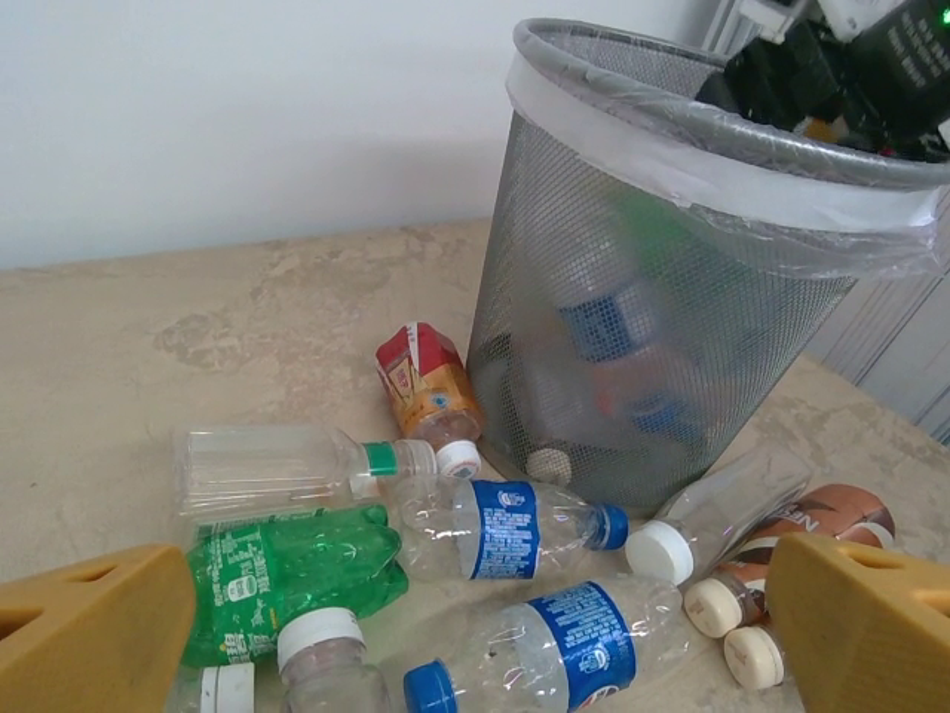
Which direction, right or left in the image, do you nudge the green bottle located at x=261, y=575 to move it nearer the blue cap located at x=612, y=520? right
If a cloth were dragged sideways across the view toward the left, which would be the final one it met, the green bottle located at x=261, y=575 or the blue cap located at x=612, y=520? the green bottle
